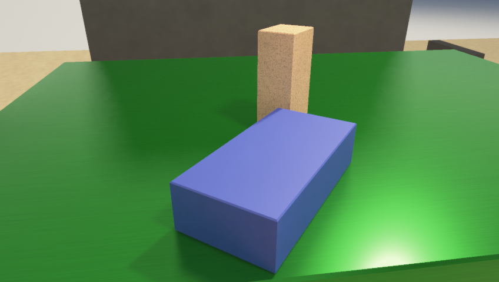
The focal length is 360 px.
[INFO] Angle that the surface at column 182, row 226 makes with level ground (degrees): 90 deg
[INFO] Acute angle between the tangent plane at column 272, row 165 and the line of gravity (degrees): 90 deg
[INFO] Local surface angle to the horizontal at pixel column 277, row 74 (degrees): 90 deg
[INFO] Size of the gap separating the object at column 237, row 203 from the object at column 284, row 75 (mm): 12 mm
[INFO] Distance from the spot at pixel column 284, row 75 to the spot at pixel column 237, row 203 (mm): 157 mm
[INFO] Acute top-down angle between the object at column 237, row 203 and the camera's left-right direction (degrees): 59 deg
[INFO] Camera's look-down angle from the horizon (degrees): 26 deg
